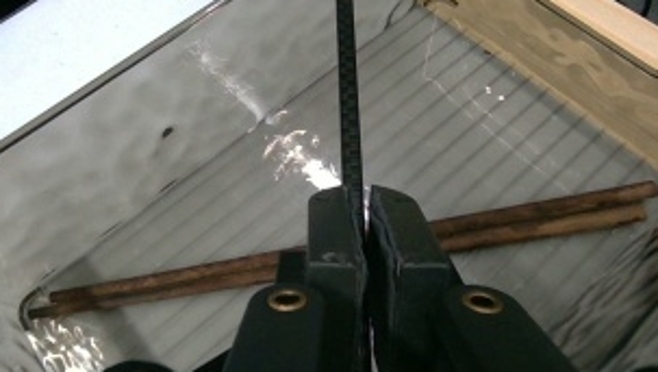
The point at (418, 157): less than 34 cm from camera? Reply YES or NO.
YES
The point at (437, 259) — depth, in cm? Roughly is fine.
Around 7 cm.
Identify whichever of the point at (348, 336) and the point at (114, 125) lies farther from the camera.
The point at (114, 125), by depth.
